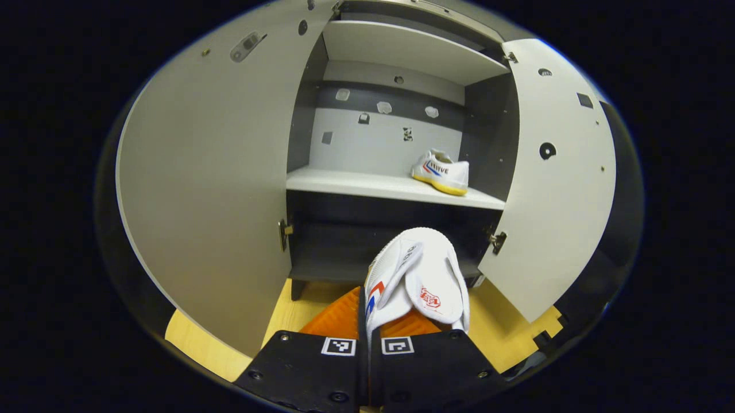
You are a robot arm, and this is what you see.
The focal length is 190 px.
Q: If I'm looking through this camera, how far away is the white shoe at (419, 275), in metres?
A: 0.123 m
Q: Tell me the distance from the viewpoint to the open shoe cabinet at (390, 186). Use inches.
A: 12.6 in
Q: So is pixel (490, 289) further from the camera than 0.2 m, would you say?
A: Yes
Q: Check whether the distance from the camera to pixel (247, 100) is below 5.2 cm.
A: No
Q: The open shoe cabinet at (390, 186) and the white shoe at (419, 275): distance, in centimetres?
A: 22.2 cm
